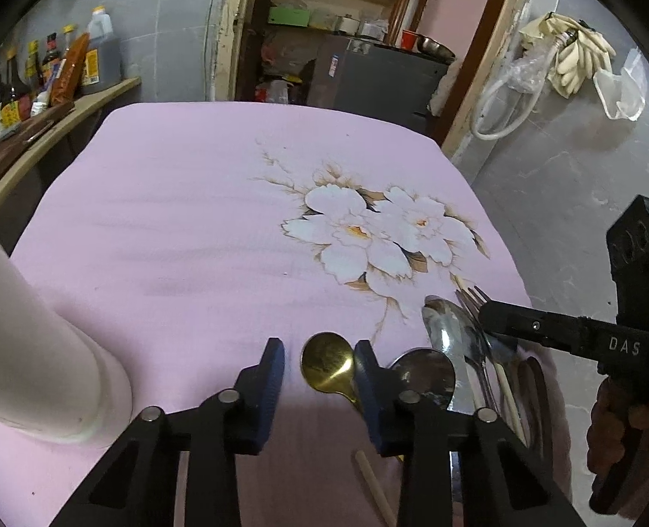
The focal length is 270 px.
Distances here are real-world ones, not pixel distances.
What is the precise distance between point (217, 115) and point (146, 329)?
0.855 feet

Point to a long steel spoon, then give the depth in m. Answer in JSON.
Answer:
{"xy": [450, 326], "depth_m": 0.145}

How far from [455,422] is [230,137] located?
0.285m

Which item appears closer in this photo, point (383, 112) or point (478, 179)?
point (478, 179)

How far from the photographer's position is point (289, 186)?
0.207m

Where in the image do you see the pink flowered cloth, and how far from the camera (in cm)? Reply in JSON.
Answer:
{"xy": [185, 220], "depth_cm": 16.0}

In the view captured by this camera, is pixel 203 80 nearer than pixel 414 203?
No

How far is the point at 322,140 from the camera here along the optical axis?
269mm

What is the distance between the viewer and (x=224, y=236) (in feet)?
0.522

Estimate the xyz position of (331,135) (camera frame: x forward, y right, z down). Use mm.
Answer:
(280, 8, -147)

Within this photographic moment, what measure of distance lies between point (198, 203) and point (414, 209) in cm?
17.9

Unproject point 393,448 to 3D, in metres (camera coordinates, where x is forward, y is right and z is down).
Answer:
(0.060, 0.020, 0.052)

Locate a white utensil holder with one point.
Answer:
(31, 349)

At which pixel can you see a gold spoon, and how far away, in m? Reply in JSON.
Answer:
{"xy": [326, 363], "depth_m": 0.113}

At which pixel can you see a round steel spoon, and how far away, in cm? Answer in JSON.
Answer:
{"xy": [424, 373], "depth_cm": 10.8}

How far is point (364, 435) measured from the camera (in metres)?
0.102

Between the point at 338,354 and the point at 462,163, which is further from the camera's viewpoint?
the point at 462,163

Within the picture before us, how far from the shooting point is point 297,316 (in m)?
0.136

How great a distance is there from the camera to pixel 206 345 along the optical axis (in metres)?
0.114

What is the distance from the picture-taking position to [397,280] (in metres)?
0.167

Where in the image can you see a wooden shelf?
(65, 122)

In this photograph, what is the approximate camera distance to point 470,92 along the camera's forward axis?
58.8 centimetres

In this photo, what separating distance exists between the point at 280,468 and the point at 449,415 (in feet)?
0.240
